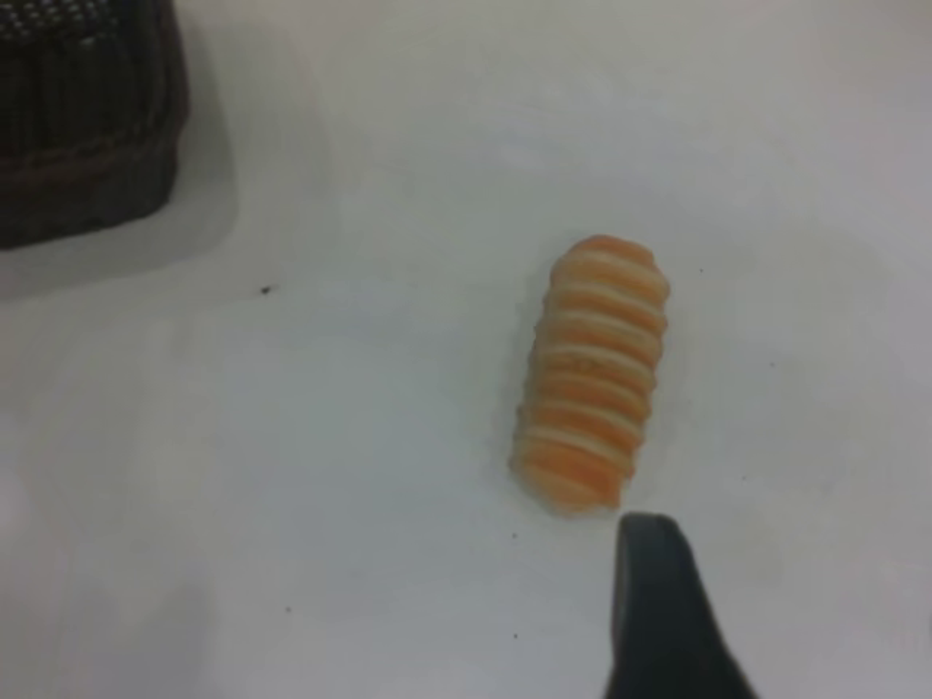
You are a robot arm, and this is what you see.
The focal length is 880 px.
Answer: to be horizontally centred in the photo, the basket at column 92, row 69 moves right.
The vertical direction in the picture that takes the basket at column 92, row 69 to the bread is down.
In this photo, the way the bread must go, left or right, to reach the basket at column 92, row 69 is left.
